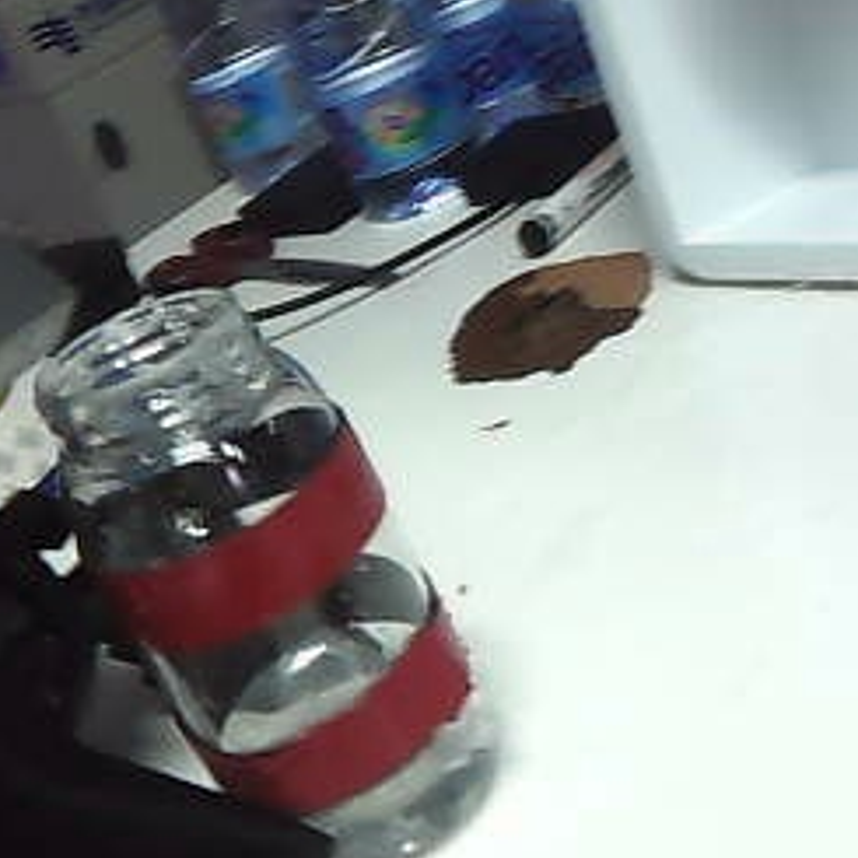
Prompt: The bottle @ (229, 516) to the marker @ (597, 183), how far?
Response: 0.403 m

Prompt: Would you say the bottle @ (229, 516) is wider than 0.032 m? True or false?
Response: True

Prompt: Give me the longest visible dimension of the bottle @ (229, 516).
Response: 0.135 m

